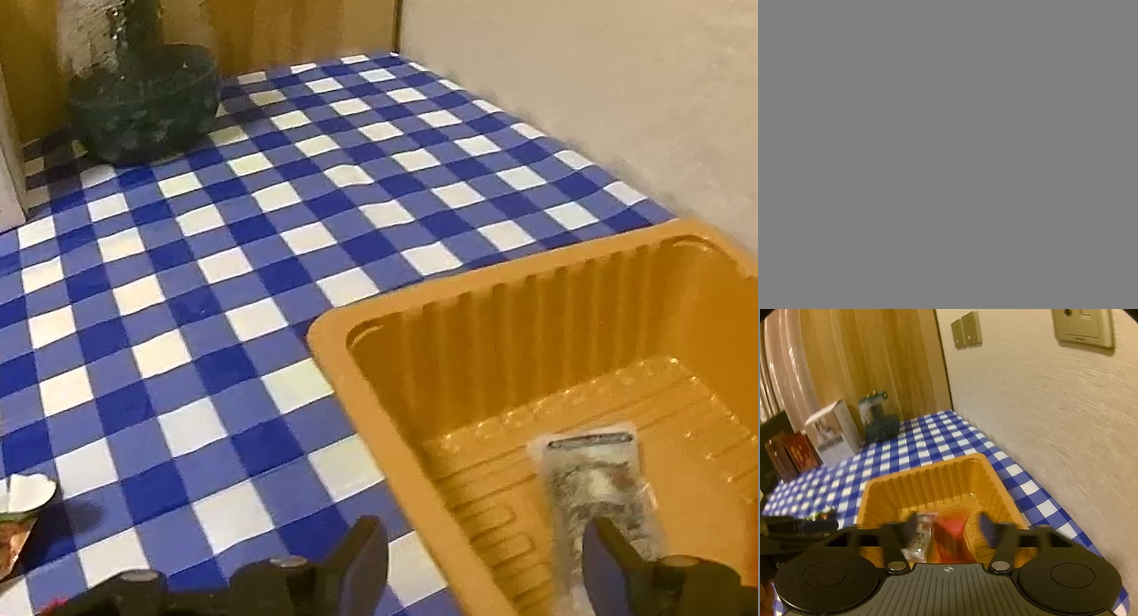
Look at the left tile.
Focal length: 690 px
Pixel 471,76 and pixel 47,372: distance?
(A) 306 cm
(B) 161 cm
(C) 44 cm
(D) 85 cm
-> C
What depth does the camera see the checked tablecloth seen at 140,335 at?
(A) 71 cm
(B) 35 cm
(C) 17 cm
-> B
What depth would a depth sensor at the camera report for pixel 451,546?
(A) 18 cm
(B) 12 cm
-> A
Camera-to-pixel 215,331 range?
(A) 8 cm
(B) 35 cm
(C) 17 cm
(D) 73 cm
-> B
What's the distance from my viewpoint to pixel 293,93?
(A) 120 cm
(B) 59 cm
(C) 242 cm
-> B
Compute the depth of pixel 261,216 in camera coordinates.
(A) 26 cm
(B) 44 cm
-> B
